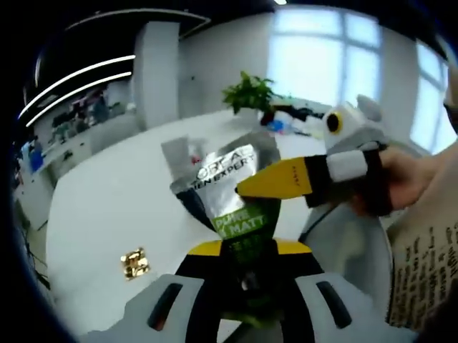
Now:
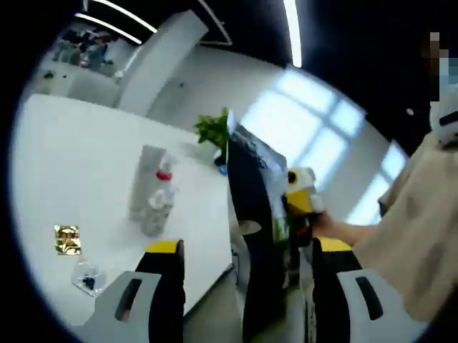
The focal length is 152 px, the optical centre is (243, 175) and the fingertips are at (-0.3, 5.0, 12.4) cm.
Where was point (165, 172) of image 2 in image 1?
[200, 156]
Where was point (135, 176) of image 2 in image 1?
[171, 176]
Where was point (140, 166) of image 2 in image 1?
[169, 164]
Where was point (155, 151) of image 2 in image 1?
[176, 144]
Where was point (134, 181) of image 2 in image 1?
[173, 180]
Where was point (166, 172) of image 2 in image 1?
[201, 155]
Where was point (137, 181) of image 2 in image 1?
[173, 179]
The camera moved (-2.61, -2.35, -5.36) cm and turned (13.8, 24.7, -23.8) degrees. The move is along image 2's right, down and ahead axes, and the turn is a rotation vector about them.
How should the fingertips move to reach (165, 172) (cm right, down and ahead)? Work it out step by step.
In image 1: (200, 156)
Lens distortion: too large to triangulate
Depth: about 30.5 cm
Right of the camera: about -17.1 cm
Down from the camera: about -0.7 cm
From the fingertips = (right, down, depth) - fingertips = (-17.1, -0.7, 30.5) - (-0.3, 5.0, 12.4) = (-16.8, -5.7, 18.1) cm
If I closed now, would that point be between the fingertips? no
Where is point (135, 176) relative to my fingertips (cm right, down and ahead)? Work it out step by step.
In image 1: (171, 176)
Lens distortion: too large to triangulate
Depth: about 24.2 cm
Right of the camera: about -20.9 cm
Down from the camera: about 0.2 cm
From the fingertips = (right, down, depth) - fingertips = (-20.9, 0.2, 24.2) - (-0.3, 5.0, 12.4) = (-20.6, -4.8, 11.8) cm
If I closed now, would that point be between the fingertips? no
